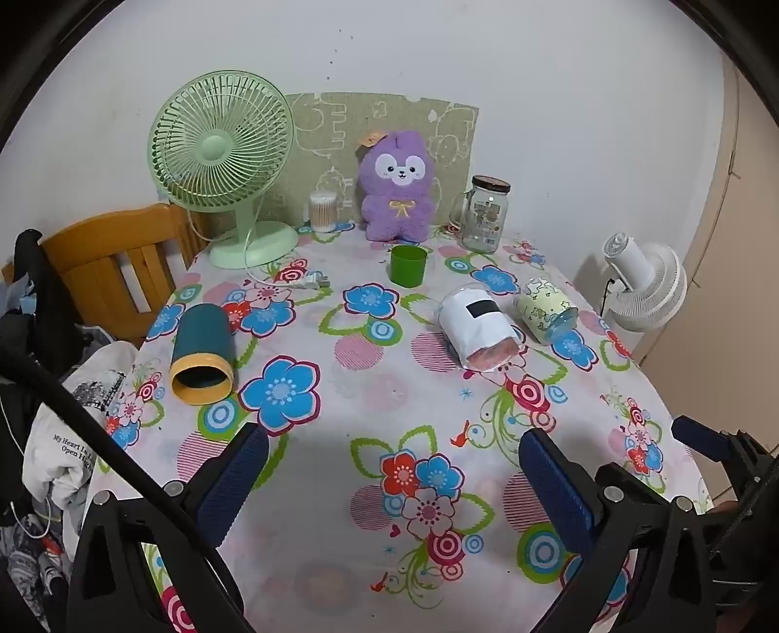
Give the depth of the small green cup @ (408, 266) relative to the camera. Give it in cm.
40.1 cm

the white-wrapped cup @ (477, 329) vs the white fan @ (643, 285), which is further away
The white fan

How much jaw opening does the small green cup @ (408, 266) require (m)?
0.050 m

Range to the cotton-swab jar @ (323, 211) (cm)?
52.6 cm

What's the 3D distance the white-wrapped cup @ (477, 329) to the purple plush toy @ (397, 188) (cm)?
32.9 cm

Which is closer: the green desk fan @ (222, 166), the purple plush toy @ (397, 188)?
The green desk fan

